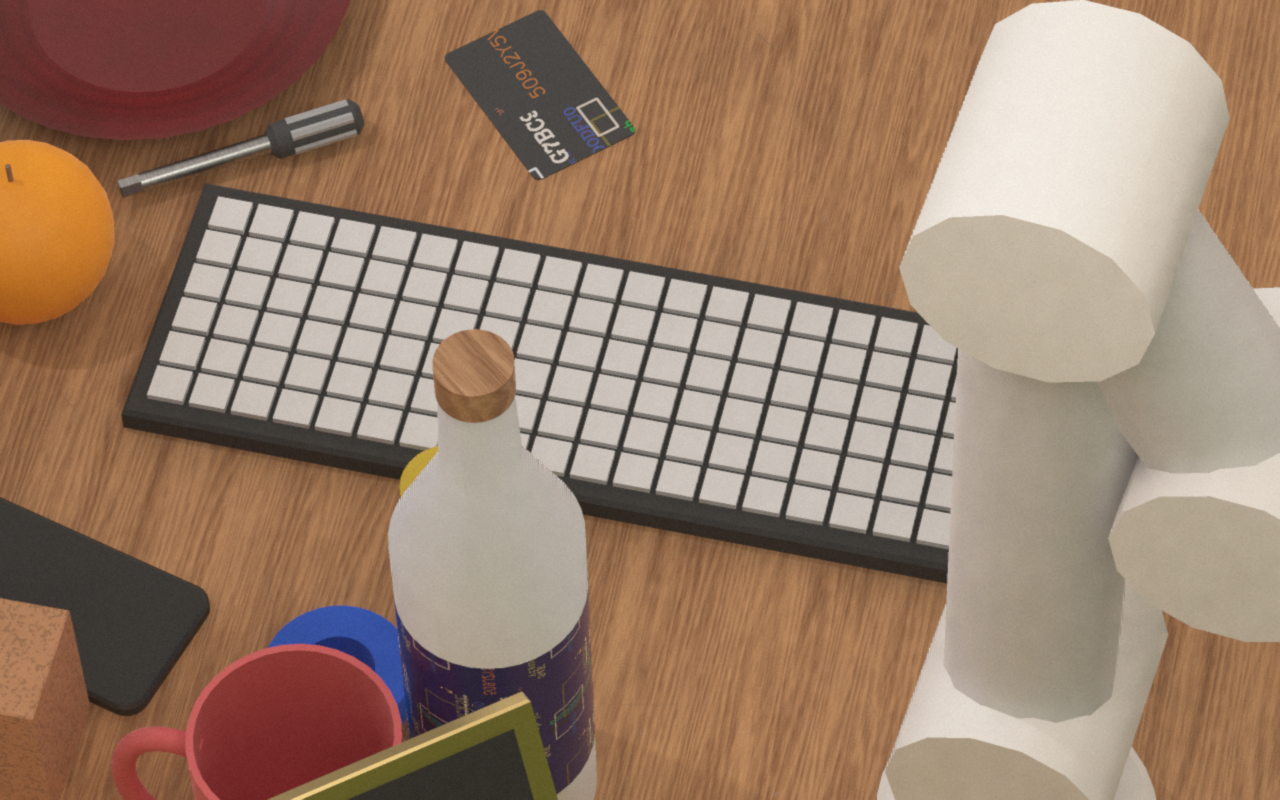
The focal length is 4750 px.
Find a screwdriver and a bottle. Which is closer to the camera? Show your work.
Screwdriver: pixel (273, 142), depth ≈ 215.2 cm
Bottle: pixel (493, 570), depth ≈ 179.1 cm
Compare the depths: 179.1 < 215.2
Closer: bottle
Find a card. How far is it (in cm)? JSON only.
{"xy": [539, 94], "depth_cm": 218.2}
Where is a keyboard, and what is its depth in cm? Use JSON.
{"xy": [595, 374], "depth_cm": 207.6}
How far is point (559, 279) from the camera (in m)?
2.10
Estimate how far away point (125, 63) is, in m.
2.19
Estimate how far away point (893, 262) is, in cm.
212.6
